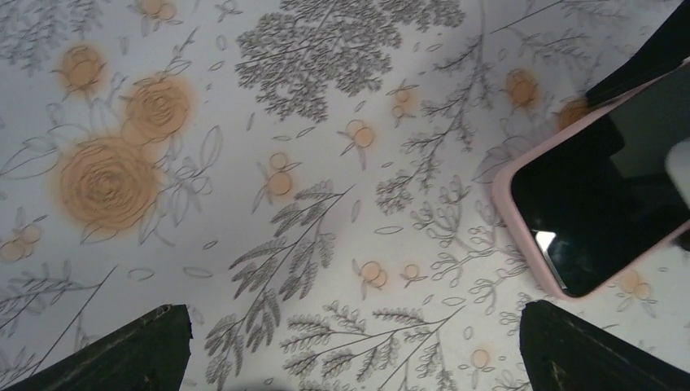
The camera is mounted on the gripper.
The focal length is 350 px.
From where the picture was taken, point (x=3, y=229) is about one hundred fifty-three millimetres away.
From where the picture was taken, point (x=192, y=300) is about one hundred fifty-nine millimetres away.
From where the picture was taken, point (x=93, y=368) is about sixty-two millimetres away.
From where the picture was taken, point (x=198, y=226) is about one hundred sixty-three millimetres away.
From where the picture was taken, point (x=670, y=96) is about one hundred eighty-two millimetres away.
